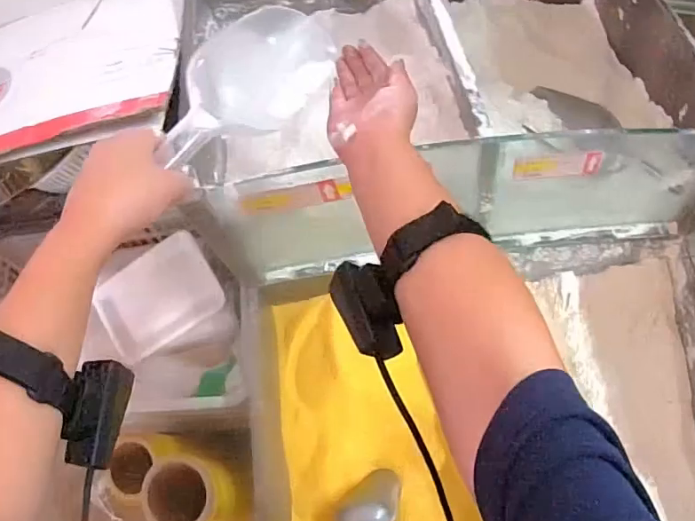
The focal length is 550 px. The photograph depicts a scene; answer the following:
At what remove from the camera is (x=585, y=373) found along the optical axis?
0.687 meters

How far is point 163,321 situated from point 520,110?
581mm

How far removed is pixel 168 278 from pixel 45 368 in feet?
1.739

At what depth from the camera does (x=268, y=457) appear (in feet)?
1.967

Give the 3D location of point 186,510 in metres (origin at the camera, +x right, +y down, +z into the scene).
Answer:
(-0.174, 0.272, 0.533)

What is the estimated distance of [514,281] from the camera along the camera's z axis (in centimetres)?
31.4

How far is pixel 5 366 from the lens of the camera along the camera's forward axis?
251 mm

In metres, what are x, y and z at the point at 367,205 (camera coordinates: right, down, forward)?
(0.015, -0.040, 0.392)

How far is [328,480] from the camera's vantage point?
2.044ft

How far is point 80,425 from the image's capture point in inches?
11.30

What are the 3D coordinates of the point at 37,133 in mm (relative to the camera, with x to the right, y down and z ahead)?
(-317, -152, 506)

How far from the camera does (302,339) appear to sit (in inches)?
27.80

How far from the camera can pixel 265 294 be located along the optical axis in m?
0.687

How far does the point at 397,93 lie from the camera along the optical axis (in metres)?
0.425
